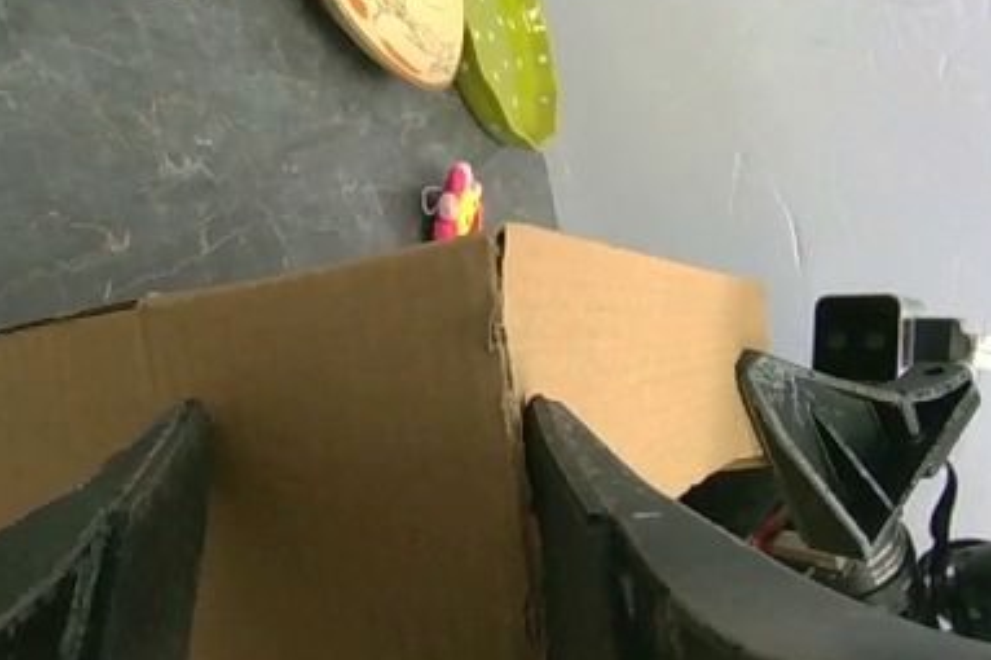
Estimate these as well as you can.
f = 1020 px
Question: Tell me the sideways distance I'd have to cover to line up with the plain brown paper box near (368, 648). Use centimeters. Answer in a sentence.
Answer: Taken left-right from the claw, the plain brown paper box near (368, 648) is located 0.1 centimeters to the right.

Question: I want to know how far the plain brown paper box near (368, 648) is from the camera. Use centimeters. Answer in a sentence.
Answer: From the viewpoint of this photo, the plain brown paper box near (368, 648) is 13.3 centimeters away.

